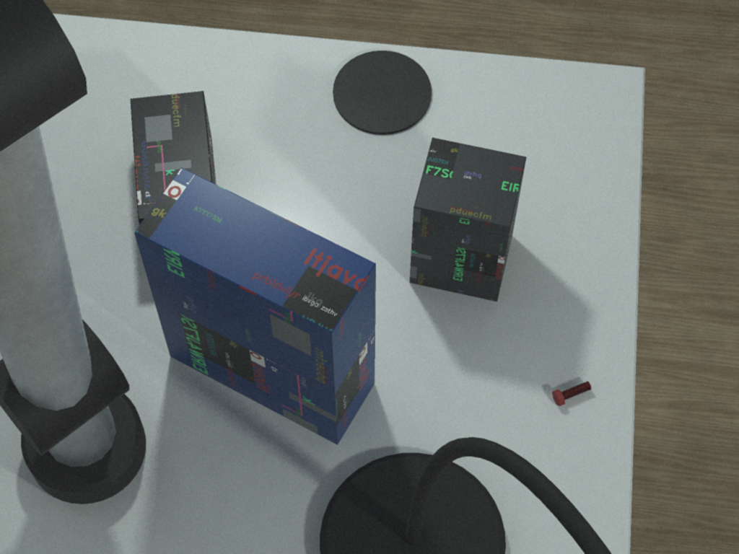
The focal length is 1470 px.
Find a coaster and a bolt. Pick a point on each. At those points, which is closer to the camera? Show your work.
Coaster: pixel (382, 92), depth ≈ 135.0 cm
Bolt: pixel (570, 392), depth ≈ 120.8 cm
Comparison: 120.8 < 135.0
Closer to the camera: bolt
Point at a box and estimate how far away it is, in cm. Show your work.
Position in the image: (465, 218)
Edges: (414, 208), (513, 229)
Span in the image = √((513 - 414)² + (229 - 208)²) = 101 px
Physical span ≈ 7.9 cm
Depth = focal length × physical span / span in the image = 1470 × 7.9 / 101 = 115.0 cm
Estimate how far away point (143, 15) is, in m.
2.319
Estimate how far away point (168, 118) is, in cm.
125.1
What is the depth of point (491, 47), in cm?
229.1
